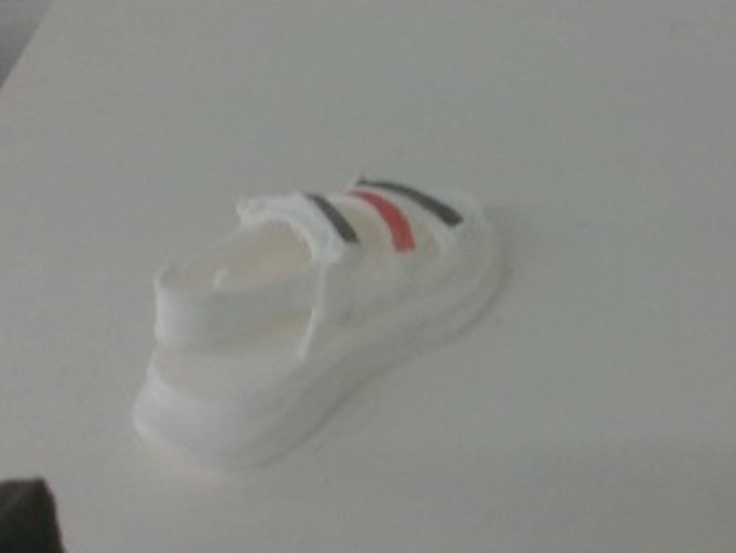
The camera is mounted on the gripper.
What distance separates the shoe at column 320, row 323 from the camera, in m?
Somewhere near 0.325 m.
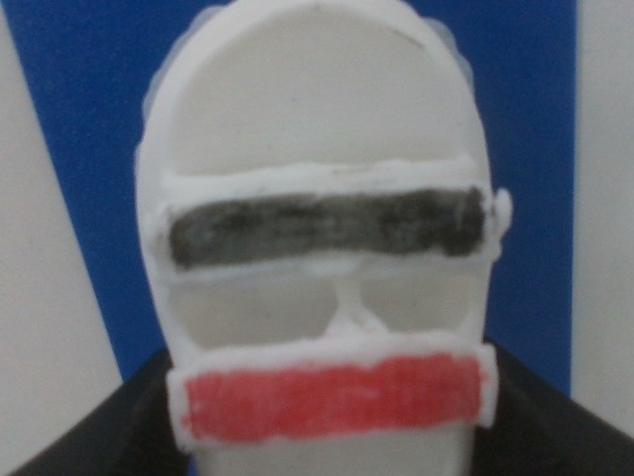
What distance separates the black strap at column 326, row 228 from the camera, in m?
Somewhere near 0.082 m.
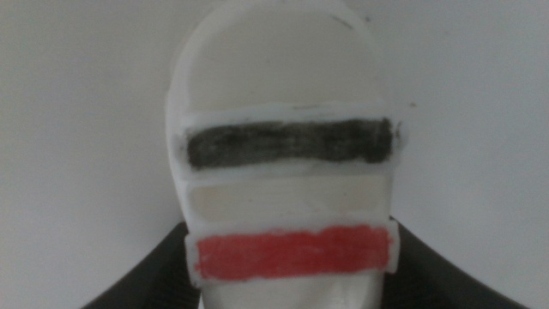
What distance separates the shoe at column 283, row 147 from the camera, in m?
Somewhere near 0.080 m.
